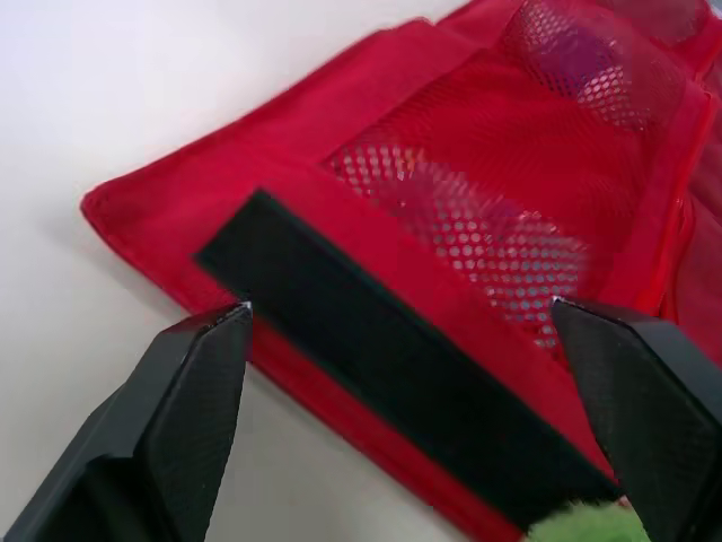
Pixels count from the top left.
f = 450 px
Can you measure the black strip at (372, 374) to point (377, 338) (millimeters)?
8 mm
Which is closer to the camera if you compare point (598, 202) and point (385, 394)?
point (385, 394)
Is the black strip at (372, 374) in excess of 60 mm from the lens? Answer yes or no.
yes
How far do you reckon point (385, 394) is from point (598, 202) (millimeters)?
104 mm
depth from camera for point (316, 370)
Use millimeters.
103 mm
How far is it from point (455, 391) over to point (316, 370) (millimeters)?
32 mm
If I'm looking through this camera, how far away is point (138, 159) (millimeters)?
111 mm
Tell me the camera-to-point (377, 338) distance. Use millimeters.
103 mm
